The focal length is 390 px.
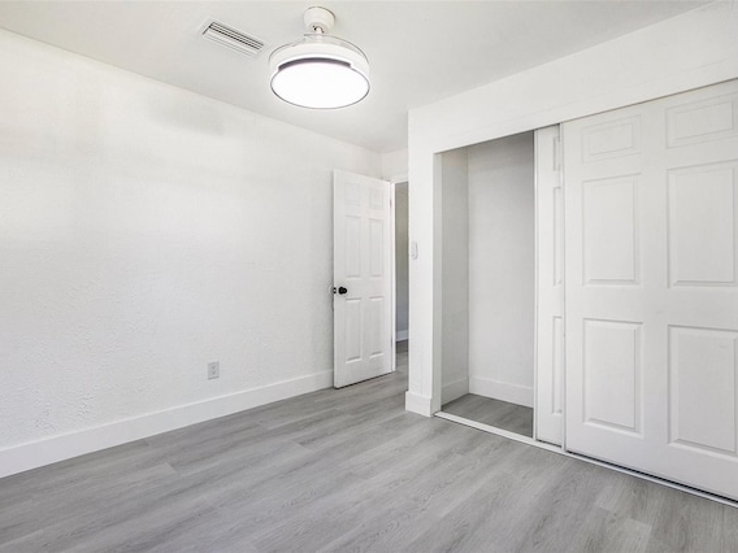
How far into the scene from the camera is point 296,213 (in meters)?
3.70

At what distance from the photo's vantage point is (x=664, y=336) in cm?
209

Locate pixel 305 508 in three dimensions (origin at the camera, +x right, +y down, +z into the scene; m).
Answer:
(-0.31, 1.13, 1.92)

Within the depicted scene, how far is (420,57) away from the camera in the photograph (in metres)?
2.48

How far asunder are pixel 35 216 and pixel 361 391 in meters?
2.80

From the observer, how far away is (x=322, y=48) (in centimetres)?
195

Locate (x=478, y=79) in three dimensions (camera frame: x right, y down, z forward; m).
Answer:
(0.78, -1.40, 2.76)

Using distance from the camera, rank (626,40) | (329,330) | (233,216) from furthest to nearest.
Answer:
(329,330) > (233,216) > (626,40)

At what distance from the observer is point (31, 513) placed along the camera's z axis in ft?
6.27

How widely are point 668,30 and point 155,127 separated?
127 inches

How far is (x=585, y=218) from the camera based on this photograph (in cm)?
237

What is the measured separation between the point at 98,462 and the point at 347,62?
2.72 m

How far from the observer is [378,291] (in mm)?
4307

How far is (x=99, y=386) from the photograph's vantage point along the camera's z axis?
8.45 ft

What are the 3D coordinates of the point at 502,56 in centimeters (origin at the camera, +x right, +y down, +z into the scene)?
(85, -139, 246)

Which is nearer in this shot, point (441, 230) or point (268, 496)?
point (268, 496)

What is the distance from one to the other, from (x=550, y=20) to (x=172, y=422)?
3535 mm

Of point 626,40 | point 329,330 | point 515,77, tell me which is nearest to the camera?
point 626,40

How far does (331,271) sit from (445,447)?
6.72 feet

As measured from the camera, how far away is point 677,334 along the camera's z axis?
6.73 ft

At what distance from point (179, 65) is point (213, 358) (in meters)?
2.11

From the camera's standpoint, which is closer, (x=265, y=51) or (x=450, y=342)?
(x=265, y=51)

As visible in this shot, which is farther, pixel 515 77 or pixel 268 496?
pixel 515 77
